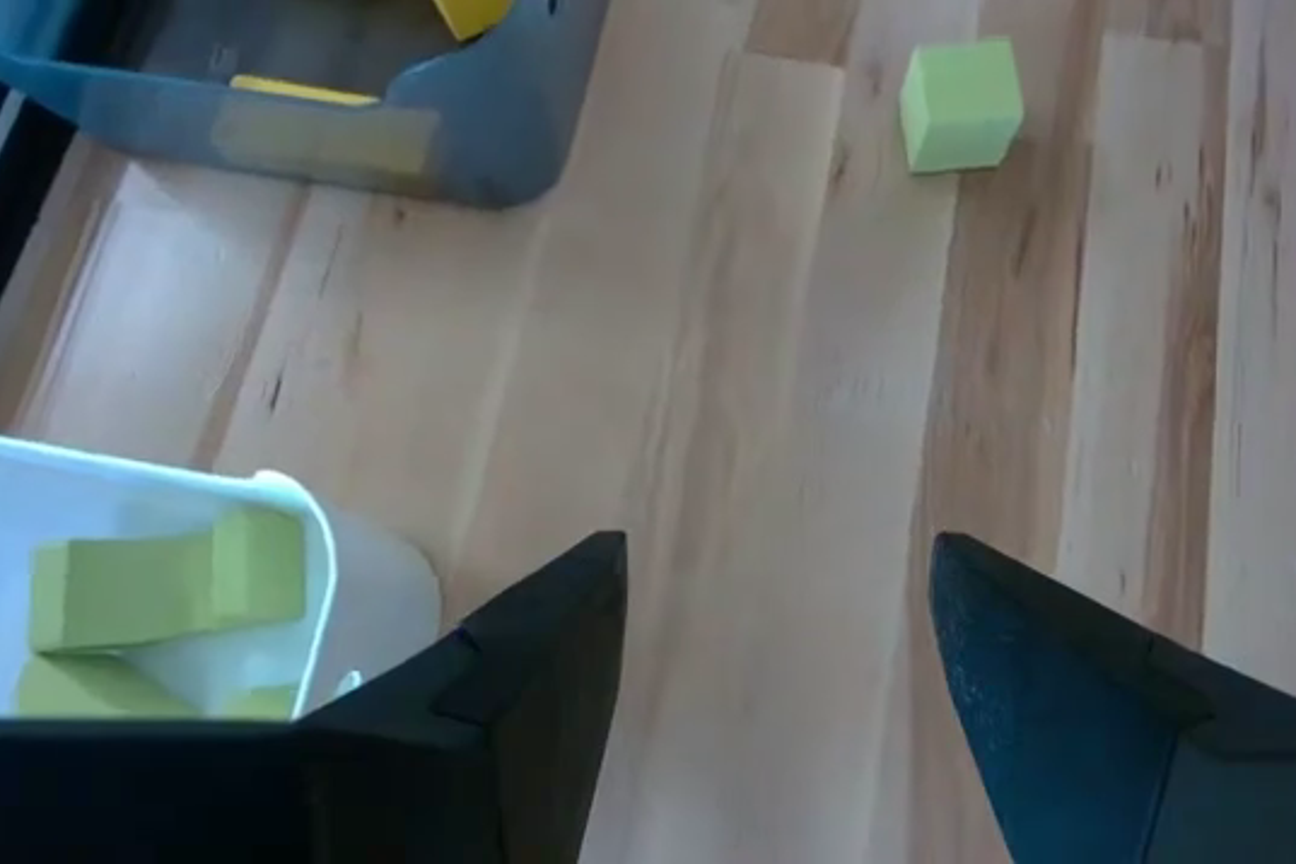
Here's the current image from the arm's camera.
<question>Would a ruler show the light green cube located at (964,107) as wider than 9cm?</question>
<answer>No</answer>
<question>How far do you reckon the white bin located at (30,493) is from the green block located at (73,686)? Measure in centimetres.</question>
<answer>8.1cm</answer>
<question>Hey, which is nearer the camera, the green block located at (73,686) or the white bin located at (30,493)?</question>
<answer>The green block</answer>
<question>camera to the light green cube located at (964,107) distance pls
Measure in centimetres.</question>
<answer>24.2cm</answer>
